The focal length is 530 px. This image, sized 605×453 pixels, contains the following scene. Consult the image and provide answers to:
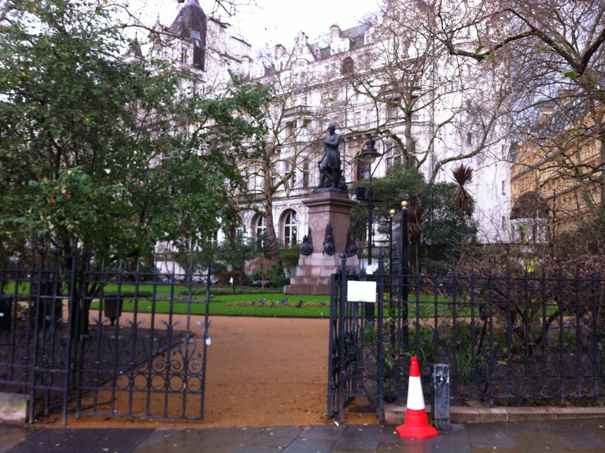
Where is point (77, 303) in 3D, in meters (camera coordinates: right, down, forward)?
(-2.70, 0.93, 6.39)

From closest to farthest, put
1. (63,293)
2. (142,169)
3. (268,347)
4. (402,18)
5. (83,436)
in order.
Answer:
(83,436), (63,293), (142,169), (268,347), (402,18)

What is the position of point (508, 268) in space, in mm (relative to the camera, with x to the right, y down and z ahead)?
(2378, 486, 6141)

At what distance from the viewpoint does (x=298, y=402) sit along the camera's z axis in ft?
22.9

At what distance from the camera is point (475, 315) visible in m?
7.93

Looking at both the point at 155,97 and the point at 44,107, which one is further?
the point at 155,97

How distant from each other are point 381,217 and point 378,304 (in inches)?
1047

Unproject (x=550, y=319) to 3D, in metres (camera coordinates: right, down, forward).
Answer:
(3.40, 1.28, 7.29)

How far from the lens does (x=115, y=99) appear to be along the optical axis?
26.0 feet

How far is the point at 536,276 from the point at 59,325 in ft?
29.9

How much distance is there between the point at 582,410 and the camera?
6004 millimetres

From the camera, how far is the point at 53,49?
732 cm

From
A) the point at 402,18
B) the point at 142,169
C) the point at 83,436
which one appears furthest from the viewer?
the point at 402,18

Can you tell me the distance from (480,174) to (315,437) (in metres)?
33.7

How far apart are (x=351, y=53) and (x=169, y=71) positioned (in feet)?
64.2

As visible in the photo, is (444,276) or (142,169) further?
(142,169)

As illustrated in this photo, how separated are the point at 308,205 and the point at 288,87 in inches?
497

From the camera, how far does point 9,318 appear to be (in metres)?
6.52

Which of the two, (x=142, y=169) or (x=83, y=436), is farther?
(x=142, y=169)

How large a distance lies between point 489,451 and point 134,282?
4.03 metres

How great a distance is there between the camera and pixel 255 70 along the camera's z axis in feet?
103

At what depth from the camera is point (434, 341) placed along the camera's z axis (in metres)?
6.21

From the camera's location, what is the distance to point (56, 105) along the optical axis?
733cm
